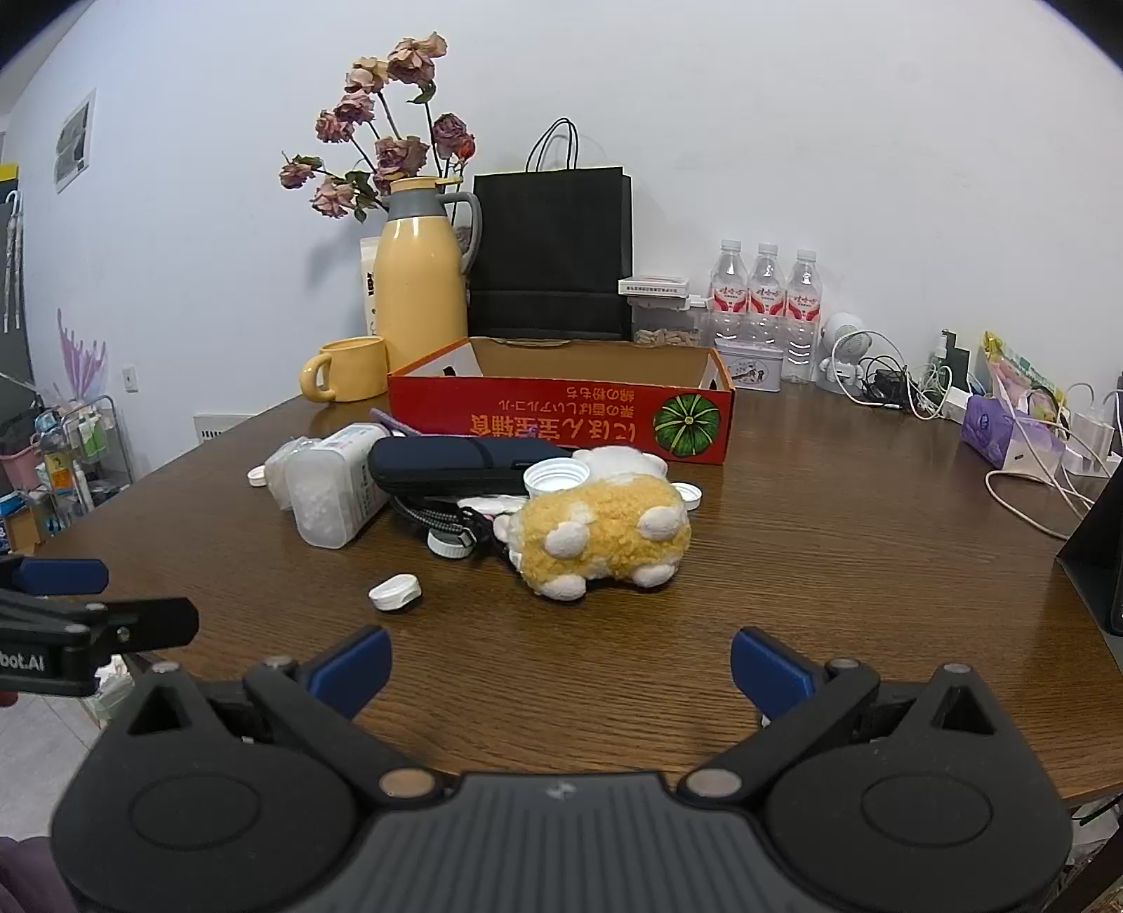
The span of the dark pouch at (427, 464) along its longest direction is 4 inches.
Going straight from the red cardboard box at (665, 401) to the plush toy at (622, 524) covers 8 inches.
